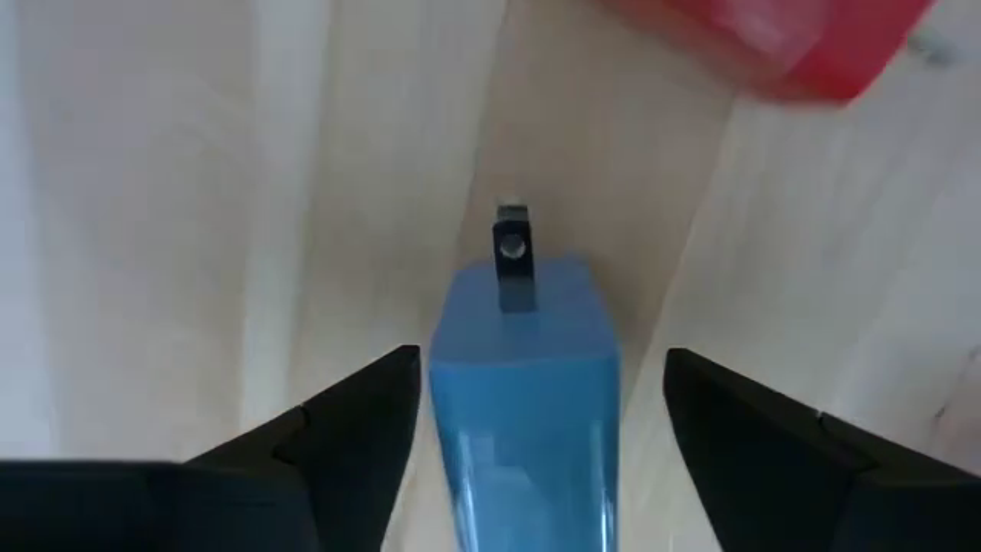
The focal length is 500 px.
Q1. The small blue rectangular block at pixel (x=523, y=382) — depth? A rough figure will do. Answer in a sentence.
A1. I'd say 3in.

